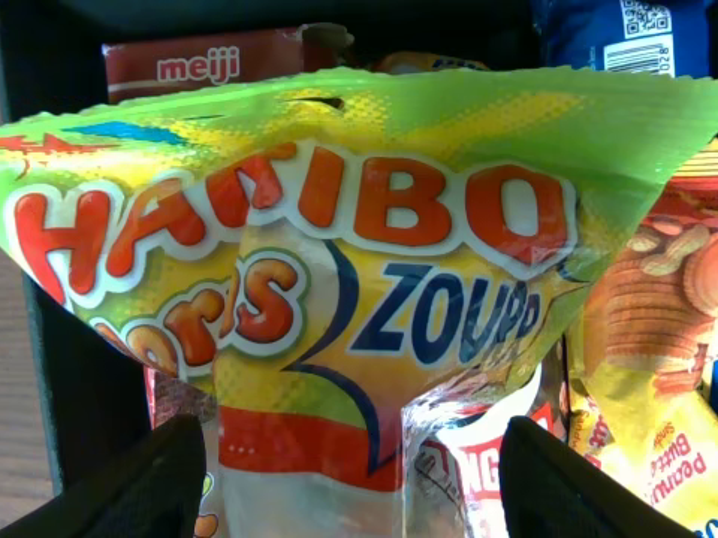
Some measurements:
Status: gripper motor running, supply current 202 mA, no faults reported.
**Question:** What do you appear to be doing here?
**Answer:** Picking or placing a candy bag at a box of snacks.

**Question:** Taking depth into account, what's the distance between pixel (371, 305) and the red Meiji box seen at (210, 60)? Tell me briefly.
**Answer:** approx 8.6 centimetres

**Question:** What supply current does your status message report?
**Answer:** The status message reports a supply current of 202 mA.

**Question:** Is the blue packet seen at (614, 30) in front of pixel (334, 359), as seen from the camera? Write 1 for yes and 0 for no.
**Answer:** 0

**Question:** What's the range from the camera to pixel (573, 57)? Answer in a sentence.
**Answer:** The depth is 13.5 centimetres.

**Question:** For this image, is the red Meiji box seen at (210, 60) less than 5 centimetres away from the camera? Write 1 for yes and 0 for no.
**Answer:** 0

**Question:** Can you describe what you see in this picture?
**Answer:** A green and yellow Haribo bag is between two dark gripper fingers, above a dark box holding other snack packets and a Meiji box.

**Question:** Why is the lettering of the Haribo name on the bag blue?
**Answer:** The Haribo name on the bag is actually in red letters with a white outline, not blue.

